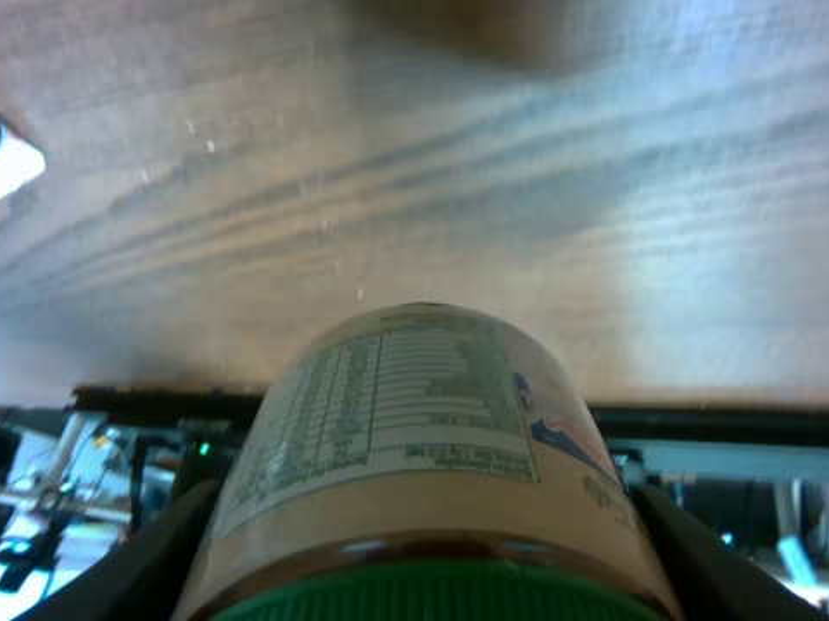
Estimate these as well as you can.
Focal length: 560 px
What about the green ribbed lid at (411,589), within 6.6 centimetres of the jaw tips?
Yes.
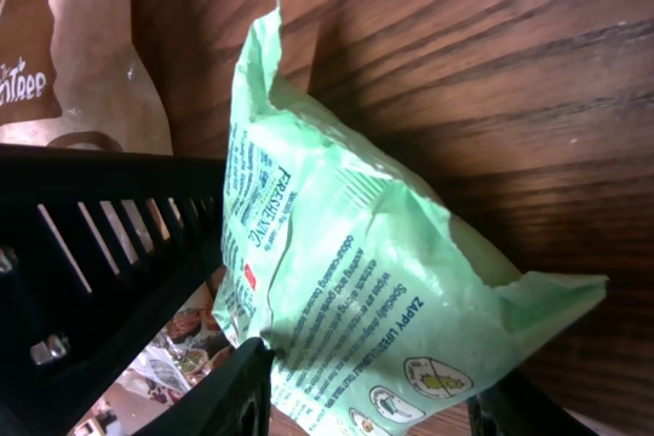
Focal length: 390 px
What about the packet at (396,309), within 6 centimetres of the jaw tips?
Yes.
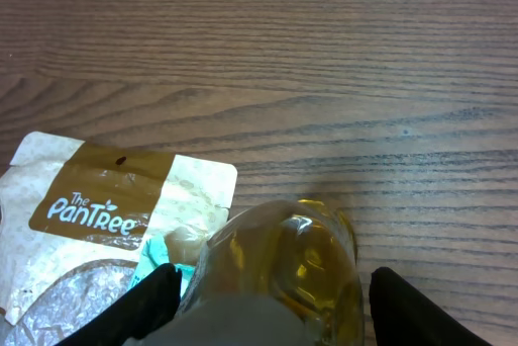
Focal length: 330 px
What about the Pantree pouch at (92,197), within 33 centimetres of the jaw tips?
Yes.
